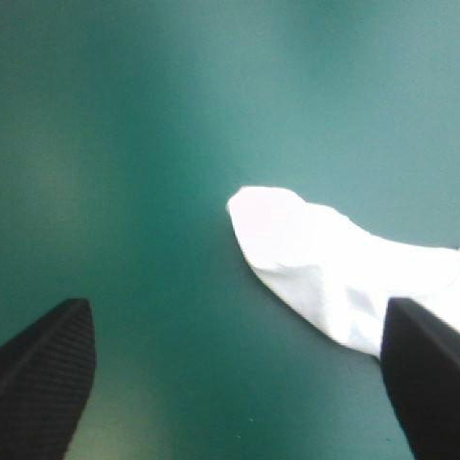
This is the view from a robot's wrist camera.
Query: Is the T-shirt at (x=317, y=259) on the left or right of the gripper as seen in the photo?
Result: right
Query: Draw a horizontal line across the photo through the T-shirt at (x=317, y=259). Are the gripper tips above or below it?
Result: Below
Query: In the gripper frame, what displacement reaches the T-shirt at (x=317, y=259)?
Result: Right: 2.3 in, down: 3.2 in, forward: 7.9 in
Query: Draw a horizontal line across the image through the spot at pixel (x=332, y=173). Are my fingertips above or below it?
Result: Below
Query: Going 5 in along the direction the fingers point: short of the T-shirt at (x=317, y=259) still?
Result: Yes
